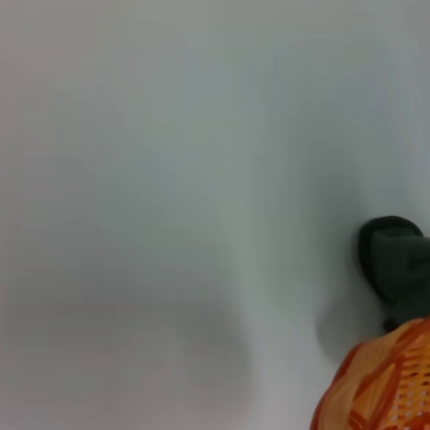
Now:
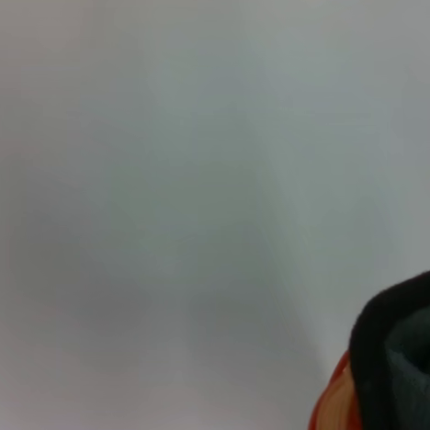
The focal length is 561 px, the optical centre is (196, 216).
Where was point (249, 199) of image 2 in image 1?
[215, 210]
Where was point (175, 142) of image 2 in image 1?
[140, 157]
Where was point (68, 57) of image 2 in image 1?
[29, 77]
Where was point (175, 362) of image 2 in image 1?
[148, 374]
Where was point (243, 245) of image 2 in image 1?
[211, 255]
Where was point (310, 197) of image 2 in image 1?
[275, 205]
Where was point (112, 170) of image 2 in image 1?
[78, 187]
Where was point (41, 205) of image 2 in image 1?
[8, 224]
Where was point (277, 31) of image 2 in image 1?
[236, 44]
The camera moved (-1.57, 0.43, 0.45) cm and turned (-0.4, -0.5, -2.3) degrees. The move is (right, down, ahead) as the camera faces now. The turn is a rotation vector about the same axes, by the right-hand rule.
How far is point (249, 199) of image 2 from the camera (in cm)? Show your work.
In image 1: (215, 210)
Lens distortion: small
Corrected for the turn = (215, 210) rotated by (0.4, 0.5, 2.3) degrees = (220, 207)
Parallax in x = 220 - 249 = -29 px
Pixels from centre = 220 - 196 = 24 px
Depth = (focal length * move right - pixels from centre * move ahead) / parallax = (561 * (-1.57) - 24 * 0.45) / (-29) = (-880.77 - 10.8) / (-29) = -891.57 / (-29) = 30.7 cm
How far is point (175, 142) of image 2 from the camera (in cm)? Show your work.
In image 1: (140, 157)
Lens distortion: small
Corrected for the turn = (140, 157) rotated by (0.4, 0.5, 2.3) degrees = (147, 151)
Parallax in x = 147 - 175 = -28 px
Pixels from centre = 147 - 196 = -49 px
Depth = (focal length * move right - pixels from centre * move ahead) / parallax = (561 * (-1.57) - (-49) * 0.45) / (-28) = (-880.77 - (-22.05)) / (-28) = -858.72 / (-28) = 30.7 cm
